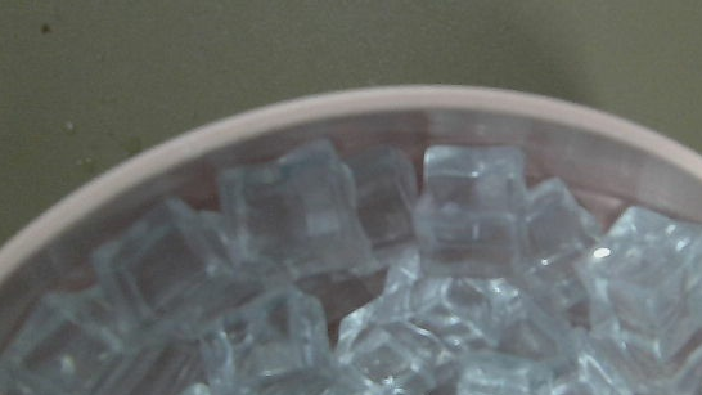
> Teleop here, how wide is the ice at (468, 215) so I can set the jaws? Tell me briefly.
That'd be about 2.4 centimeters.
